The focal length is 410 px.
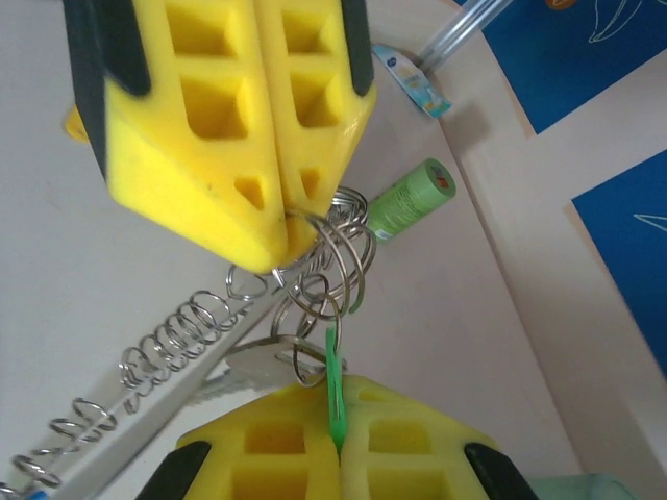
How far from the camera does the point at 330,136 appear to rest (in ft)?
0.264

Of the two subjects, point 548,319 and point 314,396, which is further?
point 548,319

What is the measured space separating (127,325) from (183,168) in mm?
253

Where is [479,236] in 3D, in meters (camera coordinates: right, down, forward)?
(0.240, -0.021, 0.660)

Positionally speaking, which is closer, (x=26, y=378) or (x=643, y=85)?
(x=26, y=378)

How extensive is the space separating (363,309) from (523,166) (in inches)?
16.93

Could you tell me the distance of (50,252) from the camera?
270 millimetres

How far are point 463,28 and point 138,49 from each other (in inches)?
33.33

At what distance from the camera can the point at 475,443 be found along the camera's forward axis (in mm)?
63

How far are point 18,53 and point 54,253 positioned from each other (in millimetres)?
175

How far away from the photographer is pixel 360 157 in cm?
54.6

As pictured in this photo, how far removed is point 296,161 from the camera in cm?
7.6

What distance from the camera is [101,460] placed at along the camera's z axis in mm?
236

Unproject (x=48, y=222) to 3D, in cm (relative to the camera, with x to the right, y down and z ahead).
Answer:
(-19.4, -1.9, 27.8)

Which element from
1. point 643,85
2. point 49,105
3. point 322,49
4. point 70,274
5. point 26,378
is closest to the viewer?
point 322,49

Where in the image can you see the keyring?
[350, 256]

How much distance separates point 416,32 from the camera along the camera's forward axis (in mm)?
769

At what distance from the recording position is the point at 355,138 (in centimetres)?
8.7
